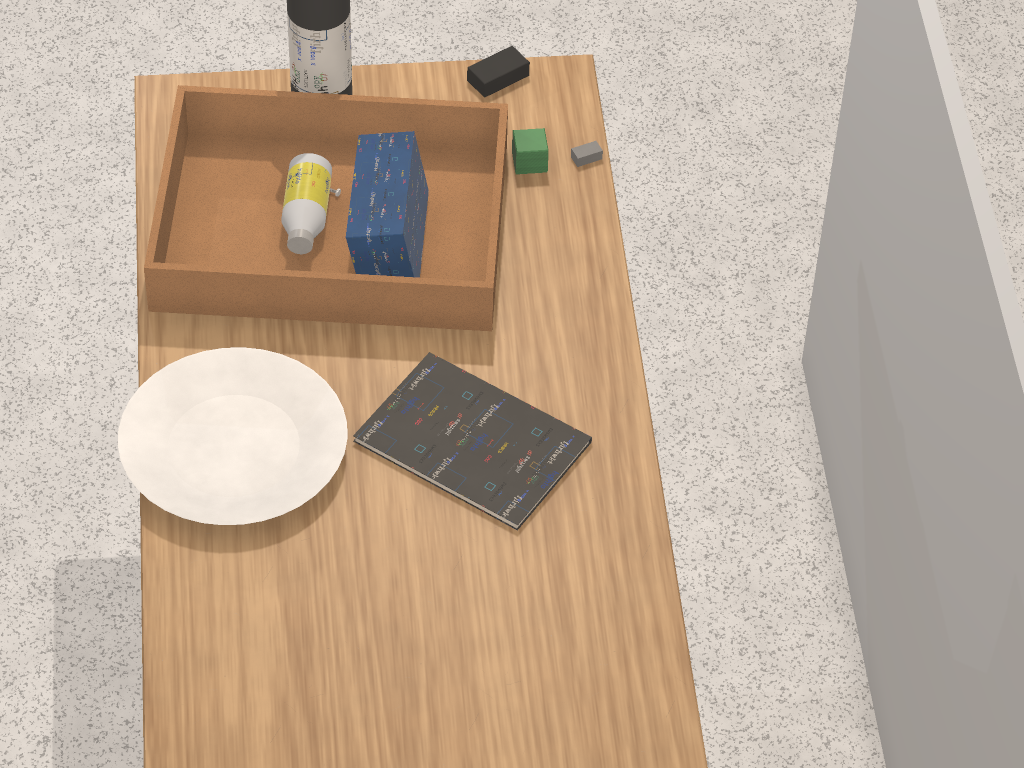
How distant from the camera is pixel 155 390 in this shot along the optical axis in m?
3.262

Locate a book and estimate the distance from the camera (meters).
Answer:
[473,440], 3.237 meters

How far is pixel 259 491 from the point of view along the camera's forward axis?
10.470 feet

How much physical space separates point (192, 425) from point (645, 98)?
1479 mm

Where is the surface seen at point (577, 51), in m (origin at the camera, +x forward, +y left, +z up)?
(4.588, -0.104, 0.527)

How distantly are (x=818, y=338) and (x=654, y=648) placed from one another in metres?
1.064

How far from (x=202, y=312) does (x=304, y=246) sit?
0.145 metres

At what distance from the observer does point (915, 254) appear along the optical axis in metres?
3.397

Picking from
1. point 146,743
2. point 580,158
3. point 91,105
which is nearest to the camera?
point 146,743

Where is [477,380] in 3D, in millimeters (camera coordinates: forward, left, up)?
(3294, 39, 4)

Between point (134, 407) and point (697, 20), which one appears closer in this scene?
point (134, 407)

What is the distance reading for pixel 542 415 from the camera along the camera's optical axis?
326.3 cm

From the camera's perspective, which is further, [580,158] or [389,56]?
[389,56]

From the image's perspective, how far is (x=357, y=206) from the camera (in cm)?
333.6

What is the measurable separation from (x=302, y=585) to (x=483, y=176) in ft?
2.111

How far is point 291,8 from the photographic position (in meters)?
3.451

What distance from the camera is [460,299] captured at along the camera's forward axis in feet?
10.881

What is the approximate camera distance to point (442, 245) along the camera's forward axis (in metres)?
3.437

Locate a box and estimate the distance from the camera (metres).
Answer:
(387, 206), 3.329 metres
